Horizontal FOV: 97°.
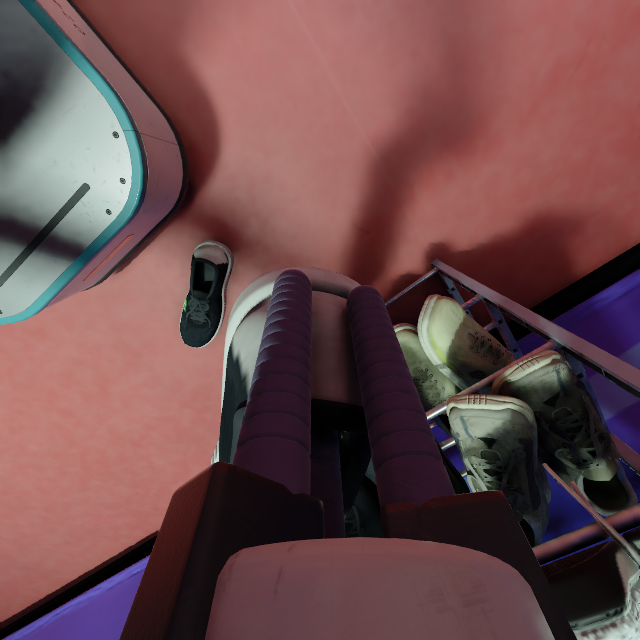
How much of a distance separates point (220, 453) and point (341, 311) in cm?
9.2

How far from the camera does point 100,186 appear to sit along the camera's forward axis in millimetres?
421

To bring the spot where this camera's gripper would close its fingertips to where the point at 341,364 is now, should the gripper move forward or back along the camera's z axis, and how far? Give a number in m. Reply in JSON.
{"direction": "back", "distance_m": 0.031}

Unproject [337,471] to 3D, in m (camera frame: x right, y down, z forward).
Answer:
(0.005, 0.048, 0.089)

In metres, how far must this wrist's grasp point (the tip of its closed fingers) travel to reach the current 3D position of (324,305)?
0.01

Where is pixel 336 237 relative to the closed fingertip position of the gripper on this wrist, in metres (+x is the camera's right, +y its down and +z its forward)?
(0.041, -0.204, 0.586)

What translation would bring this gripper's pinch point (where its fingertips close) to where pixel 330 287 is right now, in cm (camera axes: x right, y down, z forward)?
(0.4, -0.9, 0.6)

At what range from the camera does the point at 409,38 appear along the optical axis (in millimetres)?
568

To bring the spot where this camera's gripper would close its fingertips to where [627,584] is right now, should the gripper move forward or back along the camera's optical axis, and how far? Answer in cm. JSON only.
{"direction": "forward", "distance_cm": 5.2}

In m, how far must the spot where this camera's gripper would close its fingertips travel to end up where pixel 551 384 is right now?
0.37

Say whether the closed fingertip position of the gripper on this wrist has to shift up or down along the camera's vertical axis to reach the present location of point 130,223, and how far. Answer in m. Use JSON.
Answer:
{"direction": "up", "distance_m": 0.152}

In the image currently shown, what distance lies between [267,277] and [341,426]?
9.2 centimetres

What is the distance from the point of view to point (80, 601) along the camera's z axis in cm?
112.8

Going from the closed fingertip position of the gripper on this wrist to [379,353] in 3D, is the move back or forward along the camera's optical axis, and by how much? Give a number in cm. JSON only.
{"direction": "back", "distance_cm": 4.9}

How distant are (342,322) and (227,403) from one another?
6.7cm

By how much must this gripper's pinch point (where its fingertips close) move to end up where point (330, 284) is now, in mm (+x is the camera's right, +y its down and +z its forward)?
(4, -10, 6)

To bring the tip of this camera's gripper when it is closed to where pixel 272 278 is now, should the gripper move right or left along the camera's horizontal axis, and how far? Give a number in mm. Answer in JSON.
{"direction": "left", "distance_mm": 27}

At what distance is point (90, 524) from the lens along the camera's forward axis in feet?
3.81

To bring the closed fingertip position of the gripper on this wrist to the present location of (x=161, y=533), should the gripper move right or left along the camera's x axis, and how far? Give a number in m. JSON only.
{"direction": "left", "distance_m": 0.028}

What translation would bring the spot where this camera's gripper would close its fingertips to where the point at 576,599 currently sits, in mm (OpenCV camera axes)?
(175, 201, 54)
